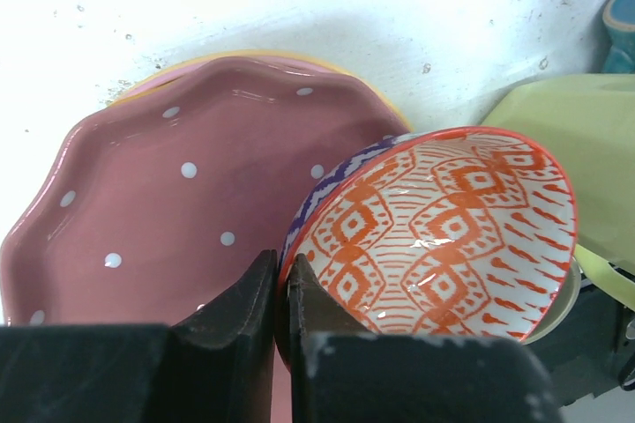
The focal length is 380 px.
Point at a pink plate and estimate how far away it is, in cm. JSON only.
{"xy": [187, 169], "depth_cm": 14.9}
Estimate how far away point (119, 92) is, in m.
0.175
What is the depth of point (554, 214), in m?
0.141
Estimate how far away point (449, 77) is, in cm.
21.3
